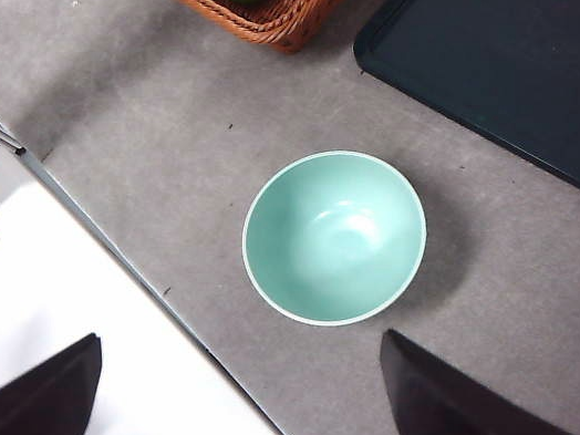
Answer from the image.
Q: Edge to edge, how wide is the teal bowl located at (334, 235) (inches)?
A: Just about 4.7 inches.
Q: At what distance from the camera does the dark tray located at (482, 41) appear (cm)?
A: The camera is 38.5 centimetres from the dark tray located at (482, 41).
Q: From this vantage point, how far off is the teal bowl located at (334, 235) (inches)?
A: Looks like 14.8 inches.
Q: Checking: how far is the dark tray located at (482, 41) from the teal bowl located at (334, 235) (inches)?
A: 7.4 inches or so.
